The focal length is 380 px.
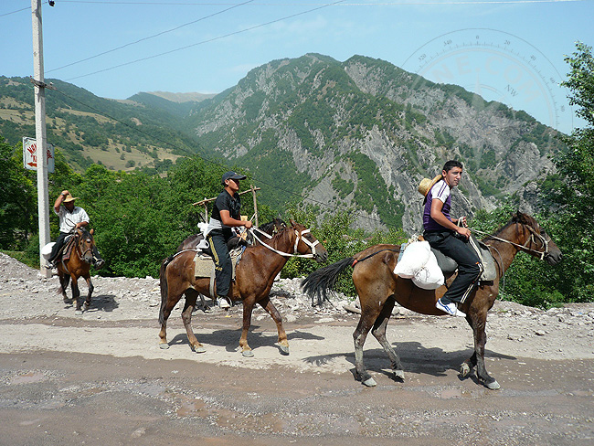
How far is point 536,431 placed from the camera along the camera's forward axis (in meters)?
4.46

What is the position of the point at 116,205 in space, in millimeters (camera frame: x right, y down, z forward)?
(-11937, -1179, 25328)

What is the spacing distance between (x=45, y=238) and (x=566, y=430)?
1707 centimetres

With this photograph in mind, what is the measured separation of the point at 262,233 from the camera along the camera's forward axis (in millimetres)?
7875

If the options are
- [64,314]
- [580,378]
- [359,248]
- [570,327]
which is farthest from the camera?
[359,248]

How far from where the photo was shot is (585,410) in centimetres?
494

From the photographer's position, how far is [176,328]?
9234 mm

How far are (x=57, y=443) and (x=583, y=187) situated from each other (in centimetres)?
1768

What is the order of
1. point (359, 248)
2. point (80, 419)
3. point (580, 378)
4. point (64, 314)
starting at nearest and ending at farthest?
point (80, 419) < point (580, 378) < point (64, 314) < point (359, 248)

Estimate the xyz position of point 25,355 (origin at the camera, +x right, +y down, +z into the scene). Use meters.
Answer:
(-5.28, 2.56, 7.44)

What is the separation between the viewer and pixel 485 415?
4867 millimetres

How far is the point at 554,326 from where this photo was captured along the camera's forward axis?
848 cm

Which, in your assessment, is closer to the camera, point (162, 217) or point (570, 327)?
point (570, 327)

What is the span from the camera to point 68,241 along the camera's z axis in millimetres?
11375

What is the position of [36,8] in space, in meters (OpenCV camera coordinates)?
(-10.63, -8.74, 15.61)

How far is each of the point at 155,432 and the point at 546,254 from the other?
661 centimetres

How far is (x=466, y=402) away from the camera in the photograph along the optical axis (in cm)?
524

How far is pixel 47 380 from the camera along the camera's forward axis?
6156 millimetres

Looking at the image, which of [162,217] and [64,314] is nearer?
[64,314]

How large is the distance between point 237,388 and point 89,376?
2587mm

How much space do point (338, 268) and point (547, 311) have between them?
6.41 metres

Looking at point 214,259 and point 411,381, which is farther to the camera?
point 214,259

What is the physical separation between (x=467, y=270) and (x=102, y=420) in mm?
5411
